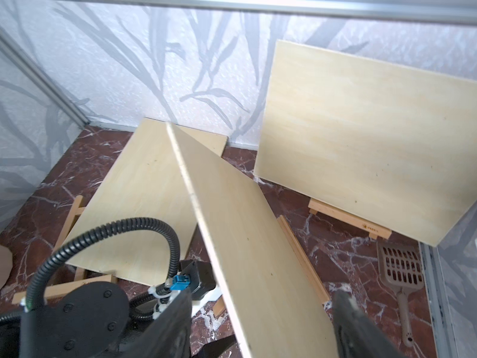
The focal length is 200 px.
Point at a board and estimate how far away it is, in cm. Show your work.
Position in the image: (392, 140)
Edge pixels: (385, 226), (417, 69)
Span in the image = √((417 − 385)² + (226 − 69)²) = 160 px
Real span ≈ 30.4 cm
Depth = focal length × real span ÷ span in the image = 200 × 30.4 ÷ 160 = 38.0 cm
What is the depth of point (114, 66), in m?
0.558
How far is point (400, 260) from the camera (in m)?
0.470
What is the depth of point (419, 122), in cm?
36.8
